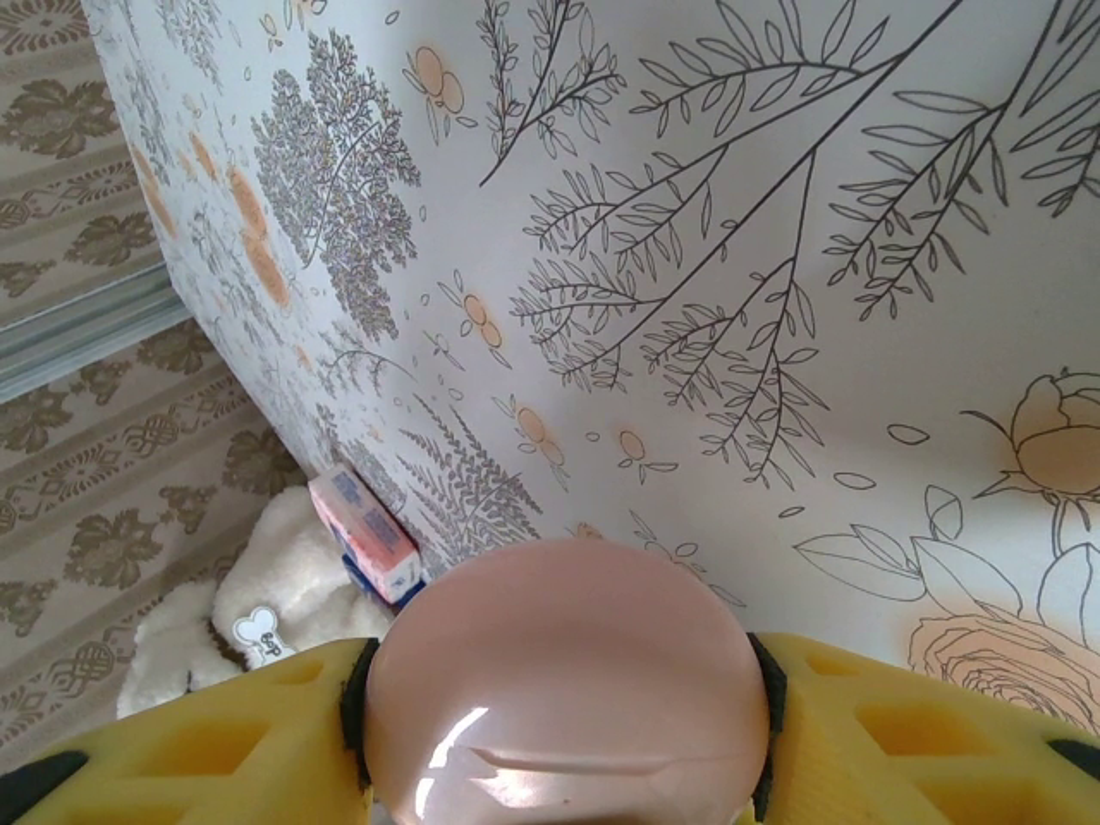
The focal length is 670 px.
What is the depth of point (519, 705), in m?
0.07
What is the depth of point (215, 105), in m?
0.26
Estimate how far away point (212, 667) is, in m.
0.46
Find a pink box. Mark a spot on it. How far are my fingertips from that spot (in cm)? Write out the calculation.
Where the fingertips would meet: pixel (563, 667), depth ~ 9.3 cm
Pink box: pixel (387, 557), depth ~ 38.0 cm
Forward = object depth - fingertip depth = 38.0 - 9.3 = 28.7 cm
Right of the fingertips ~ -9.6 cm
Down from the fingertips ~ 4.7 cm
Total distance = sqrt(forward**2 + right**2 + down**2) = sqrt(28.7**2 + (-9.6)**2 + 4.7**2) = 30.6 cm
